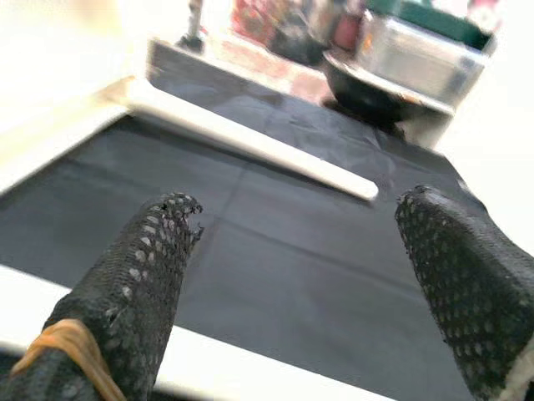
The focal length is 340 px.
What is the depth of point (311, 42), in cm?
119.6
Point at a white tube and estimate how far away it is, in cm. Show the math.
Location: (143, 98)
Opposite edges: (127, 90), (376, 186)
Size in the image = sqrt((376 - 127)**2 + (186 - 90)**2) = 267 px
Actual size ~ 37.6 cm
Depth = focal length * actual size / size in the image = 340 * 37.6 / 267 = 47.9 cm
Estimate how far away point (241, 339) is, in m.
0.238
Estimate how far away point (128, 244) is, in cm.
6.9
